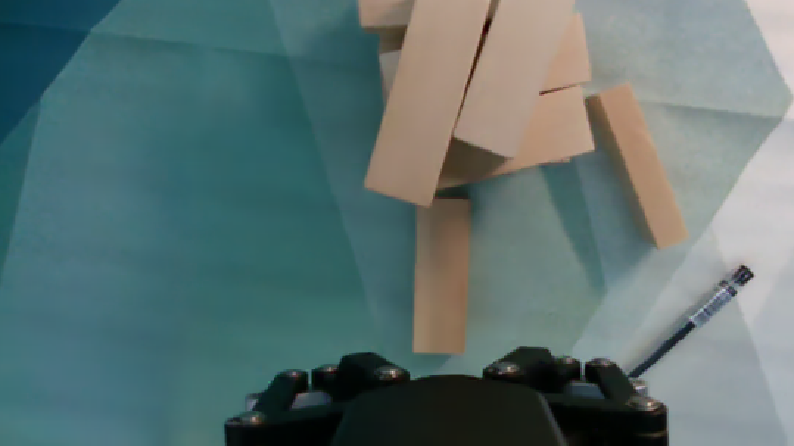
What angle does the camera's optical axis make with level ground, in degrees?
Approximately 77 degrees
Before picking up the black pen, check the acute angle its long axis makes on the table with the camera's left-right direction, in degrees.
Approximately 48 degrees
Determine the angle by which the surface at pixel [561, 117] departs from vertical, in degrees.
Approximately 87 degrees
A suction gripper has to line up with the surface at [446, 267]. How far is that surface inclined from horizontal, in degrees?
Approximately 3 degrees
